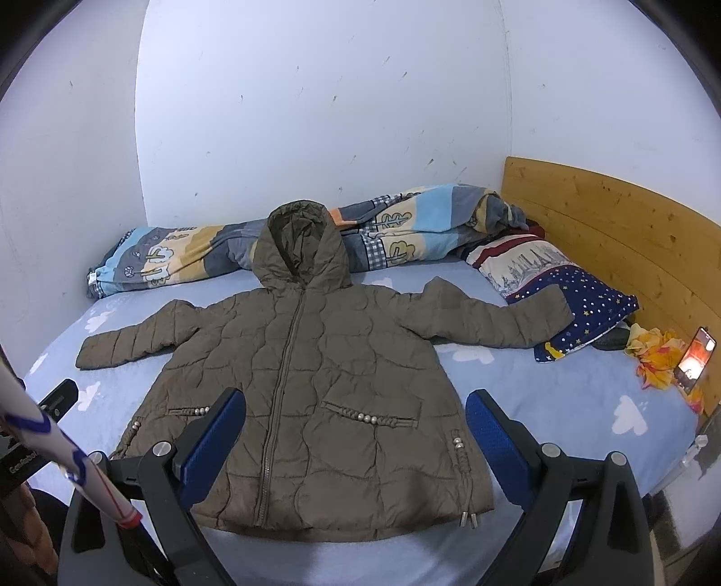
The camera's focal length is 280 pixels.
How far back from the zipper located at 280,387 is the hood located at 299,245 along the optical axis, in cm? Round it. 41
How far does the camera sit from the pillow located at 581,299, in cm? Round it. 49
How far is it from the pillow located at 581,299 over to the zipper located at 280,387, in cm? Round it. 66
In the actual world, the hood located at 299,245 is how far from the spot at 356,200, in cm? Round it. 60
